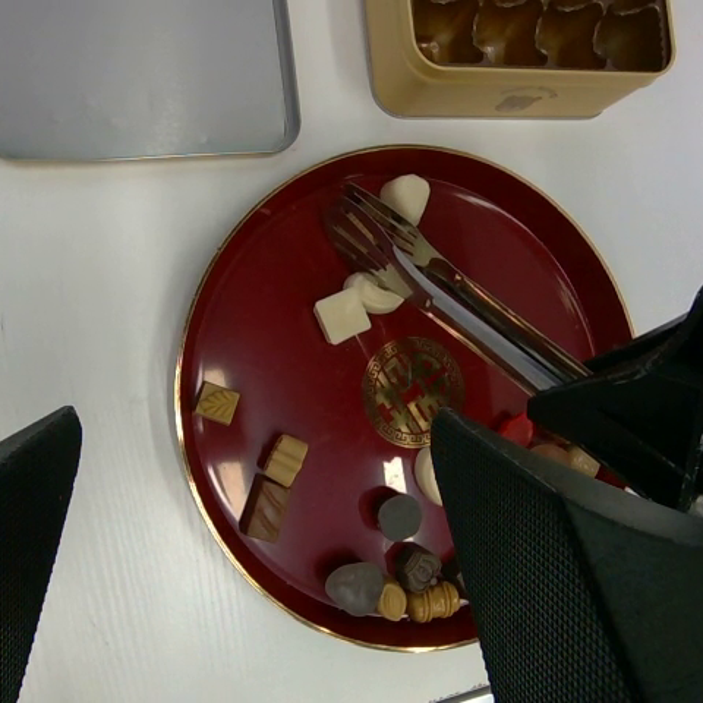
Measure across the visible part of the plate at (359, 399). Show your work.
True span ≈ 29.2 cm
Edge pixels: (268, 596), (490, 164)
Span in the image = √((490 − 268)² + (596 − 164)²) = 486 px
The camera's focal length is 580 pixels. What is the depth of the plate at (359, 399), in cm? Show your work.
Depth = focal length × true span / span in the image = 580 × 29.2 / 486 = 34.8 cm
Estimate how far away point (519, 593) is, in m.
0.101
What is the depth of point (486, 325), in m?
0.280
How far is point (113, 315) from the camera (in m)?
0.331
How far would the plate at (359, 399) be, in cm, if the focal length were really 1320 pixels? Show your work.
Depth = focal length × true span / span in the image = 1320 × 29.2 / 486 = 79.3 cm
